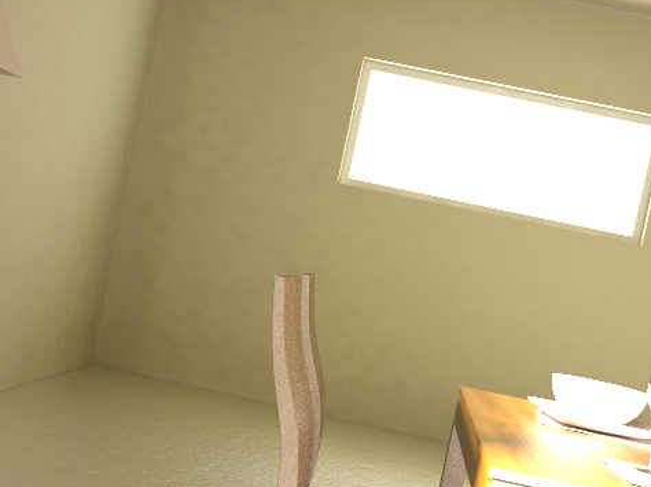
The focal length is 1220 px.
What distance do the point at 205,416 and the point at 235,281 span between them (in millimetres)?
1339

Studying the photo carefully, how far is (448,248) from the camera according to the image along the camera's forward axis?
26.3ft

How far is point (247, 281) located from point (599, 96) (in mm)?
2595

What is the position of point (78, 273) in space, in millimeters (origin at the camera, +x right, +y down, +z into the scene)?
(-1497, 186, 7403)

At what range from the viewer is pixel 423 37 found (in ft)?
26.4

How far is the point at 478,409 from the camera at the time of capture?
2.84 metres

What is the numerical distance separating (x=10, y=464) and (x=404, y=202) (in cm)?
389

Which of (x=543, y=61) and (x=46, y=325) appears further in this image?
(x=543, y=61)

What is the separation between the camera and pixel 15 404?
20.1ft

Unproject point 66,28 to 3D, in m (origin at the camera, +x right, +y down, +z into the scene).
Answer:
(-1.32, -1.09, 6.27)

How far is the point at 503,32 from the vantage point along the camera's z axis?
26.3 feet

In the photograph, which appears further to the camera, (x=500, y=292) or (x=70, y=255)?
(x=500, y=292)

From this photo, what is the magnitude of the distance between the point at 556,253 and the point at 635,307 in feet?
2.04

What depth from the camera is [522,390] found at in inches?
313

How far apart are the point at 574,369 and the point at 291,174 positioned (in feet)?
7.41

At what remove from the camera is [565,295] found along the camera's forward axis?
7.95m

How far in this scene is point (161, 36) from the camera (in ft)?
26.8

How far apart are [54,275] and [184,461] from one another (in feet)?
5.98

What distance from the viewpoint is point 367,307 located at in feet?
26.4

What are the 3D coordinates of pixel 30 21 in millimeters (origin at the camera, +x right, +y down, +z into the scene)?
(-1371, -1032, 5745)

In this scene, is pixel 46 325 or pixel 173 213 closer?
pixel 46 325
